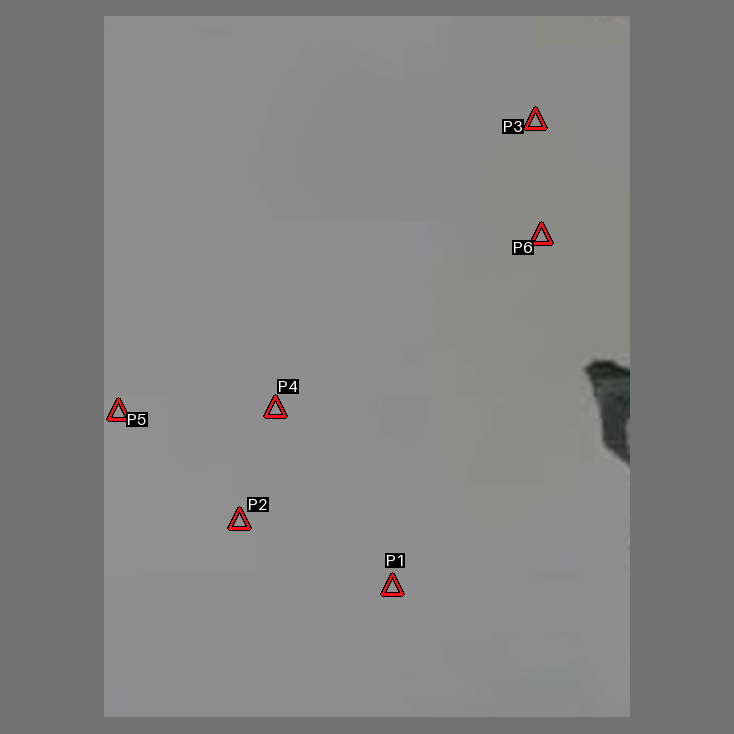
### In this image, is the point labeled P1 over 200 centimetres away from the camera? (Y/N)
N

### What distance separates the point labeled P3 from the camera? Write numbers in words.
sixty-one centimetres

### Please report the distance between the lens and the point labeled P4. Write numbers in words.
sixty-seven centimetres

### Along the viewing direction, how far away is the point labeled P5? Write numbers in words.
sixty-eight centimetres

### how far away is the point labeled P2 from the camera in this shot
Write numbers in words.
sixty-eight centimetres

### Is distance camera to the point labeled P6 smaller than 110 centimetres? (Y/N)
Y

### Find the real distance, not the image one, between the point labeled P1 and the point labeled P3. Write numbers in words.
thirty-five centimetres

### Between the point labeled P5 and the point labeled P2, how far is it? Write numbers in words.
twelve centimetres

